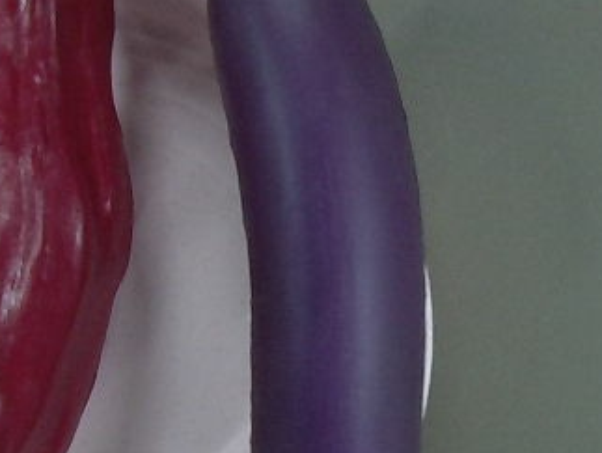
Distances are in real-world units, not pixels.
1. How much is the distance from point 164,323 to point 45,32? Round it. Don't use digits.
eight centimetres
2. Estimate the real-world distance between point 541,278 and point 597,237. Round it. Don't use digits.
two centimetres
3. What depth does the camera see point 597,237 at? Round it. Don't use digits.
twenty-five centimetres
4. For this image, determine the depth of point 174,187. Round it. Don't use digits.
twenty-five centimetres
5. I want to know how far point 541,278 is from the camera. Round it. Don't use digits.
twenty-five centimetres
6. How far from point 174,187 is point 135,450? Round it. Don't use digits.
seven centimetres
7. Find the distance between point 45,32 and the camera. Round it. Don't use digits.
twenty-two centimetres
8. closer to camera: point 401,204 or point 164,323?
point 401,204
